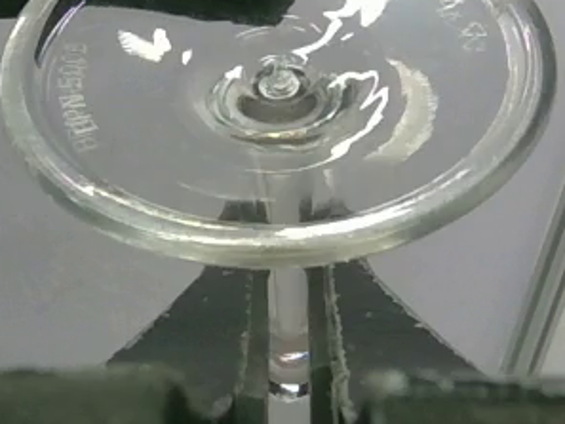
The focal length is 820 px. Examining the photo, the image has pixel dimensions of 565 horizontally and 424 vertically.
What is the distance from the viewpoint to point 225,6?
115 millimetres

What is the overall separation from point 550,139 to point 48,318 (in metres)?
0.494

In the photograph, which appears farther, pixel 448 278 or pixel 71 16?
pixel 448 278

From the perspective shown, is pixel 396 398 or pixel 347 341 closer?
pixel 396 398

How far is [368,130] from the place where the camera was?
0.100 m

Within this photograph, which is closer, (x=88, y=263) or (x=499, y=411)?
(x=499, y=411)

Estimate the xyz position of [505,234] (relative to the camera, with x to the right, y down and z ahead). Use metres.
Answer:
(0.226, 0.022, 0.833)

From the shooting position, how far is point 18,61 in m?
0.107

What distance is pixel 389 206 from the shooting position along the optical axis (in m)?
0.091

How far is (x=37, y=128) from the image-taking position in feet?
0.327

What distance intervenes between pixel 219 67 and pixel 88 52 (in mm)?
18

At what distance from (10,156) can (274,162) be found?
20.87 inches

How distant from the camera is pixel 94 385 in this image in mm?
36

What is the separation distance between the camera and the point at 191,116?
0.103 metres

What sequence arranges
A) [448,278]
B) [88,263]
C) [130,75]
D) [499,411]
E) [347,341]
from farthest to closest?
[448,278] → [88,263] → [130,75] → [347,341] → [499,411]

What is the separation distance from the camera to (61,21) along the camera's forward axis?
0.370 ft

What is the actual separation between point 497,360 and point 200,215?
87.3 centimetres

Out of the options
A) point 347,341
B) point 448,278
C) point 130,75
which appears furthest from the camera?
point 448,278

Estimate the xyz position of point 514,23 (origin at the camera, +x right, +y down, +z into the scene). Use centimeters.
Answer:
(3.1, -2.5, 10.7)

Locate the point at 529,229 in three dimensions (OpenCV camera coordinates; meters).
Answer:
(0.255, 0.016, 0.845)

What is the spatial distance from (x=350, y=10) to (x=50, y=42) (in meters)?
0.041

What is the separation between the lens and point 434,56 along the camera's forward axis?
4.16 inches

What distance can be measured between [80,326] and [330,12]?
600mm
